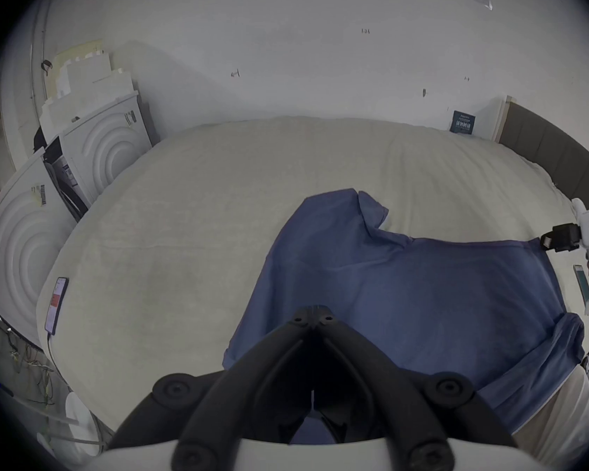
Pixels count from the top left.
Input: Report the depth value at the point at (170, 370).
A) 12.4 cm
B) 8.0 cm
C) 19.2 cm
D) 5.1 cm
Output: C) 19.2 cm
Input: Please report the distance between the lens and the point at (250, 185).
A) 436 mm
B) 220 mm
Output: A) 436 mm
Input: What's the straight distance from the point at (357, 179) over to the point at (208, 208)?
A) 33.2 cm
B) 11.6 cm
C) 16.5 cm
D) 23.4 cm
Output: A) 33.2 cm
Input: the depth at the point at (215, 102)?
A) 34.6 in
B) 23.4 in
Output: A) 34.6 in
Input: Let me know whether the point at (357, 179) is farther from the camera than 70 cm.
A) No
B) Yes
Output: A) No
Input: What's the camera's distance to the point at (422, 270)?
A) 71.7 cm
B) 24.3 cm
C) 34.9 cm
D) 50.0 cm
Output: B) 24.3 cm
